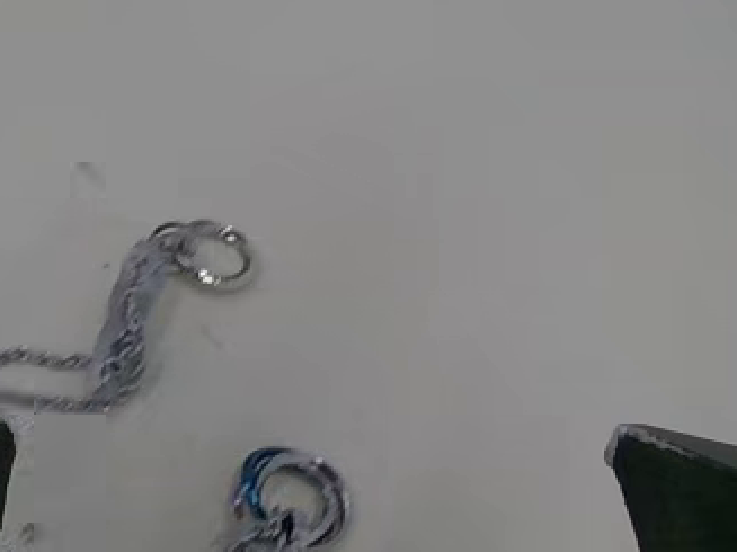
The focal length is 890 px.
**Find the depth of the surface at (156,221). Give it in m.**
0.196

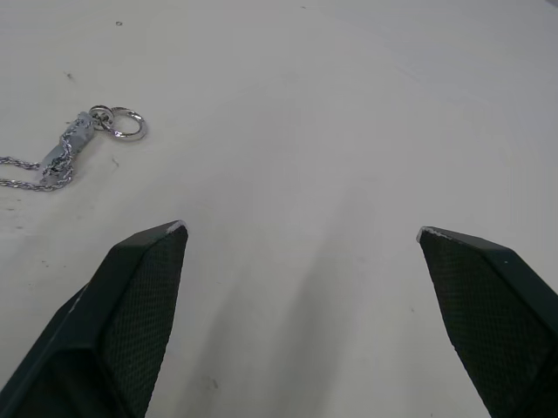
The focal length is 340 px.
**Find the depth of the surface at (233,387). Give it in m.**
0.121

